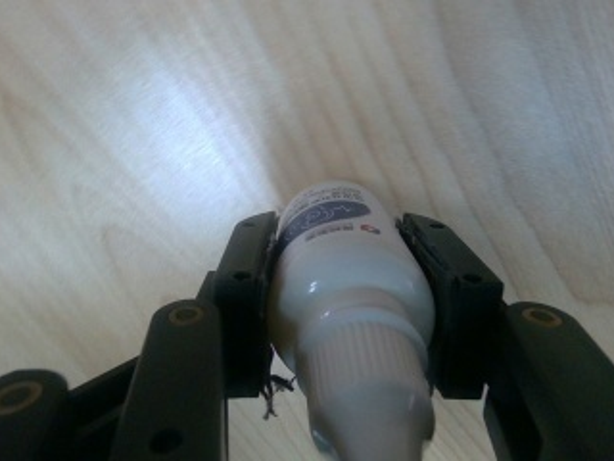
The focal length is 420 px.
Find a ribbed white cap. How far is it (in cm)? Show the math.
Position in the image: (361, 369)
Opposite edges: (309, 408), (427, 382)
Size in the image = √((427 − 309)² + (408 − 382)²) = 121 px
Actual size ≈ 1.8 cm
Depth = focal length × actual size ÷ size in the image = 420 × 1.8 ÷ 121 = 6.2 cm
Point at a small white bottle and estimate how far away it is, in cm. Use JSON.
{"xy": [350, 314], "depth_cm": 6.7}
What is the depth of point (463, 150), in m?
0.12
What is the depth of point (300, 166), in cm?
12.2
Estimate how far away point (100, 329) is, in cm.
14.6
